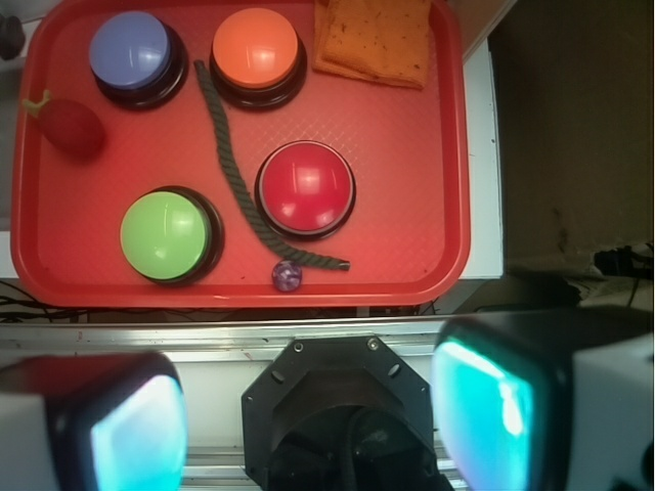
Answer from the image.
Which way should the purple button located at (x=130, y=46) be pushed to move it toward the nearest side edge of the photo, right or left?
left
If this photo were flipped top-to-bottom, on which side of centre would the purple button located at (x=130, y=46) be: left or right?
left
